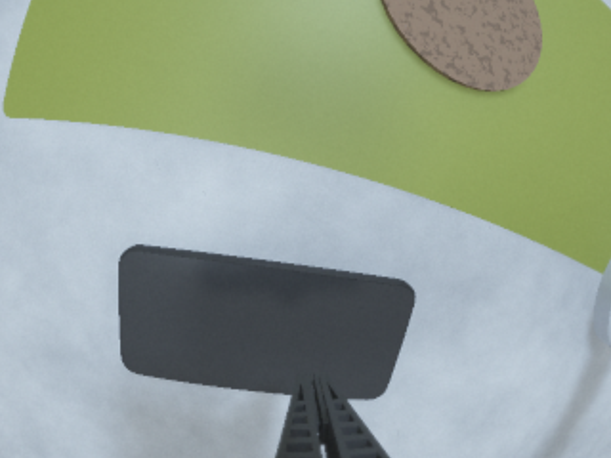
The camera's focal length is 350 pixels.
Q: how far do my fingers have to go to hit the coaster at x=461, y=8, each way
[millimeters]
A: right by 83; up by 169; forward by 57
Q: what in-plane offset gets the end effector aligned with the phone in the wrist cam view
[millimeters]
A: left by 20; up by 3
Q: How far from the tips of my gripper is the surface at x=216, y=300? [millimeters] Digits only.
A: 64
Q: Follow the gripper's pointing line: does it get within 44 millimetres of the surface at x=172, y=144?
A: No
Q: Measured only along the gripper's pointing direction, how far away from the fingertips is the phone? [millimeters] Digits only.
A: 47
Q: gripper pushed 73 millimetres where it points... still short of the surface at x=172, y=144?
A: No
